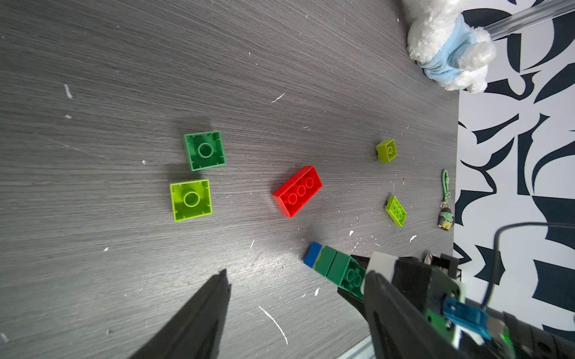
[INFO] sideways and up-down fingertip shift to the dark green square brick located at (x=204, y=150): left 8.4 cm, then up 1.9 cm
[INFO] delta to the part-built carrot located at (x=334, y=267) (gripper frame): right 5.0 cm, then down 11.3 cm, then forward 10.2 cm
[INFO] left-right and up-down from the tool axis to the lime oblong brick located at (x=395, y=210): right 21.0 cm, then down 16.0 cm
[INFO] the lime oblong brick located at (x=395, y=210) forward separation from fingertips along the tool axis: 27.0 cm
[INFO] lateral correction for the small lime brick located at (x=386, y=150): right
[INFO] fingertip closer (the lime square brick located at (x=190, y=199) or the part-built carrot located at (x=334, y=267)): the lime square brick
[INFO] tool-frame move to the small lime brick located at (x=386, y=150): right 17.2 cm, then down 4.4 cm, then forward 28.2 cm
